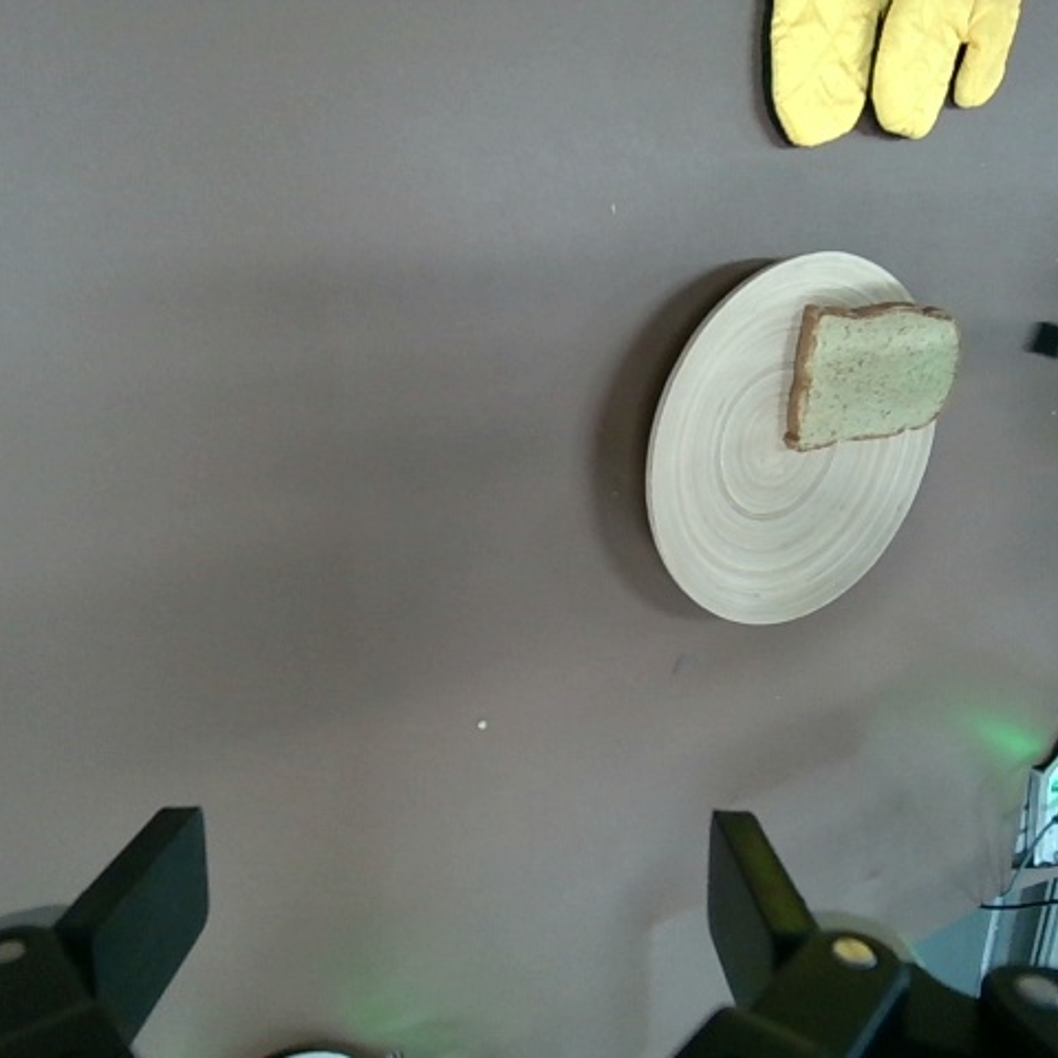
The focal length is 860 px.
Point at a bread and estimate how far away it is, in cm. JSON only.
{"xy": [871, 375], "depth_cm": 68.2}
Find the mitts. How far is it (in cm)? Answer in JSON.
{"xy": [891, 60], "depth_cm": 62.1}
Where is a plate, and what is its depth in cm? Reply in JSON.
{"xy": [768, 488], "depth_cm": 70.7}
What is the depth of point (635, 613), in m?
0.704
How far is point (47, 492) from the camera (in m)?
0.483
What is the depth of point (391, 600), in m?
0.601
